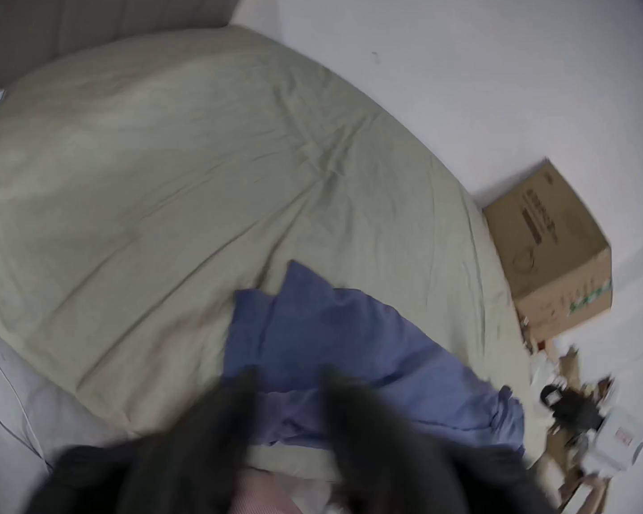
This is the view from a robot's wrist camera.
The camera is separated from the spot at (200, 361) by 0.154 meters.
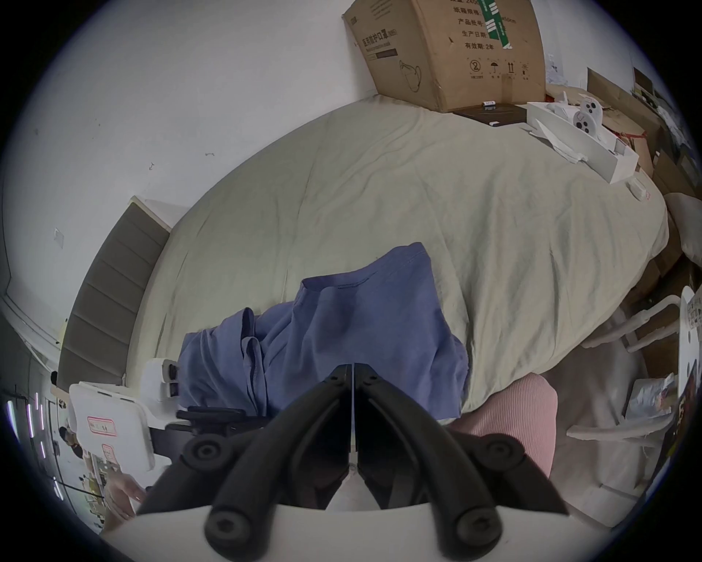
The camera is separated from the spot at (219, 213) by 0.599 meters.
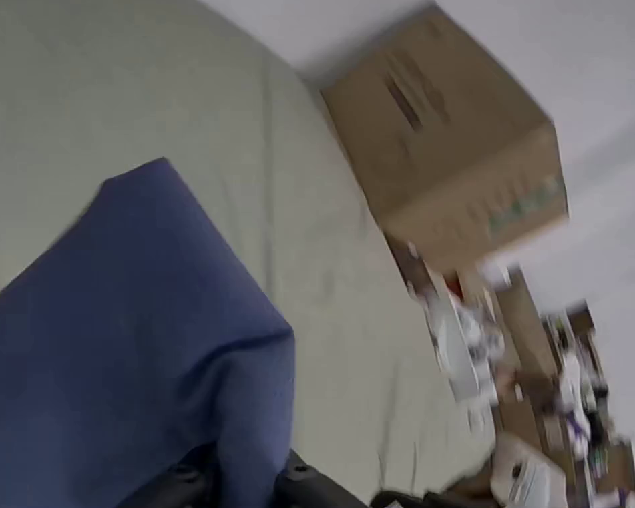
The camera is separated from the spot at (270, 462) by 0.088 meters.
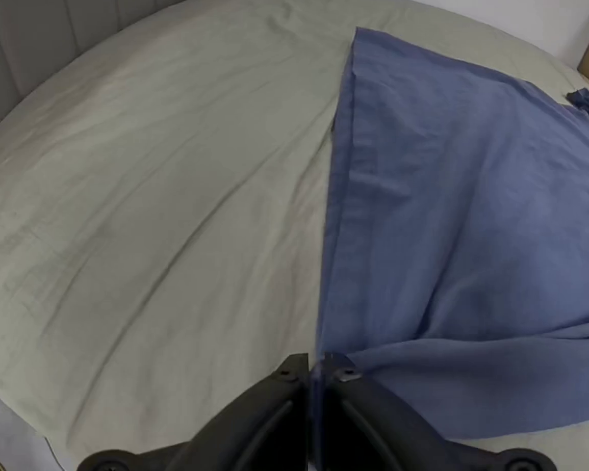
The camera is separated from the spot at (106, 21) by 0.436 meters.
